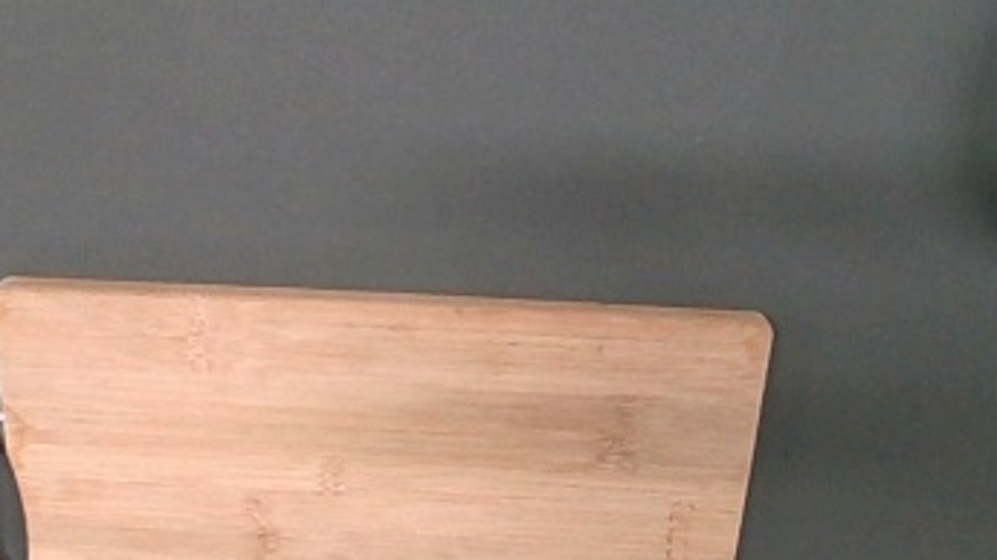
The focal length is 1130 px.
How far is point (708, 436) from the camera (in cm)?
47.5
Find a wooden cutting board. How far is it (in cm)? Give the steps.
Location: (366, 523)
Edges: (24, 506), (733, 544)
Span in the image = sqrt((733 - 24)^2 + (544 - 506)^2) = 710 px
Physical span: about 32.1 cm
Distance from the camera = focal length * physical span / span in the image = 1130 * 32.1 / 710 = 51.1 cm
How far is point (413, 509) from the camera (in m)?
0.501
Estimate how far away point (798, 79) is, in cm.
42.9
